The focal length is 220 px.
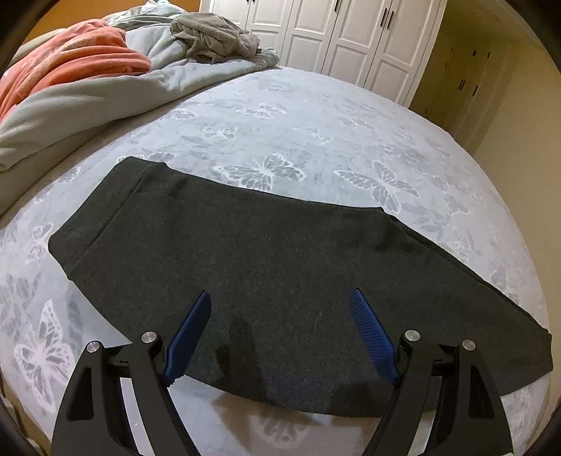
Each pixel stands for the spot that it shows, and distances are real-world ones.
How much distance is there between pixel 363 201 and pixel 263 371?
0.25m

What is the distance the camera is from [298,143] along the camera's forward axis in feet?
1.22

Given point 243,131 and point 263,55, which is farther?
point 263,55

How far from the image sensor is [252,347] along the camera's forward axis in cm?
13.6

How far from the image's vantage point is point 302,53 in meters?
1.50

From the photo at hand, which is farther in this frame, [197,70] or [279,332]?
[197,70]

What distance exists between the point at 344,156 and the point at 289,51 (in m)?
1.97

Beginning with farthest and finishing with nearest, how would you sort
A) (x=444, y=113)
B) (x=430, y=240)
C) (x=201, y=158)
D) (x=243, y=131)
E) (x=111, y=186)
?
(x=444, y=113) > (x=243, y=131) > (x=201, y=158) > (x=430, y=240) > (x=111, y=186)

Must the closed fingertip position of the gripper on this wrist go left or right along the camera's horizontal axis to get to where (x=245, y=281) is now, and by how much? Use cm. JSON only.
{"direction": "left", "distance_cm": 2.9}

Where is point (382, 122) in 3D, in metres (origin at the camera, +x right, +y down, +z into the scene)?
(0.339, -0.379, 0.608)

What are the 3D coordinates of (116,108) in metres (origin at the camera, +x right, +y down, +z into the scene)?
(-0.354, -0.270, 0.303)

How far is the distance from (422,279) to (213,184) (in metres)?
0.26

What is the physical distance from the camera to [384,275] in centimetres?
20.2

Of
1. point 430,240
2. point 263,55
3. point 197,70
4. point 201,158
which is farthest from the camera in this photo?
point 263,55

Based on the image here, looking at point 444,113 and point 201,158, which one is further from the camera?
point 444,113

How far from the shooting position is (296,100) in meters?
0.57

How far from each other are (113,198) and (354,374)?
10.46 inches

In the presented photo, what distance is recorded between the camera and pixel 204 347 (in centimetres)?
12.8

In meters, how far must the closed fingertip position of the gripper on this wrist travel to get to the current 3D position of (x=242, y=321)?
0.04

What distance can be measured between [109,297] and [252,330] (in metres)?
0.11

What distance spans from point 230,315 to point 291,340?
48 mm

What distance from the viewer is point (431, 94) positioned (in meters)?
2.67

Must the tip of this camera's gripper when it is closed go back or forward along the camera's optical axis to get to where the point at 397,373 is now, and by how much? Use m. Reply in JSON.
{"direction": "back", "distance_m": 0.076}

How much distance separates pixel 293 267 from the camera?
0.19 m

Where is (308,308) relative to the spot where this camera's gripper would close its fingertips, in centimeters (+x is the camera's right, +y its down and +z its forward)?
(2.1, 2.4, 3.5)

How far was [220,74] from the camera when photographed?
1.948 feet

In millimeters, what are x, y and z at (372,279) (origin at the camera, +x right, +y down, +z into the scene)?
(88, 43, 197)
